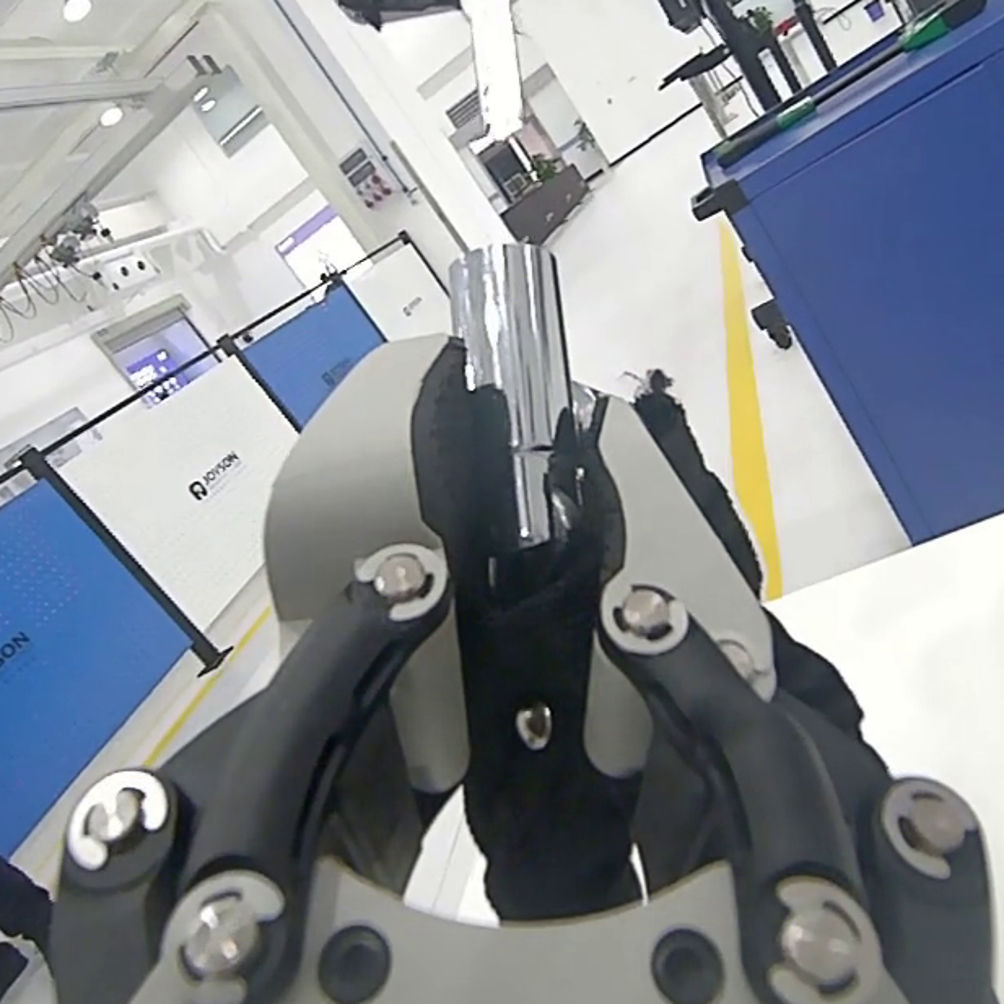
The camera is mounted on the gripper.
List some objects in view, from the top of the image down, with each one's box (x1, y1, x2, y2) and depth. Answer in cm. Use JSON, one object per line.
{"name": "white board", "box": [345, 246, 451, 342], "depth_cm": 611.8}
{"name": "blue barrier panel", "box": [244, 285, 384, 428], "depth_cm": 478.0}
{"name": "white board", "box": [62, 363, 296, 626], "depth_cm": 368.9}

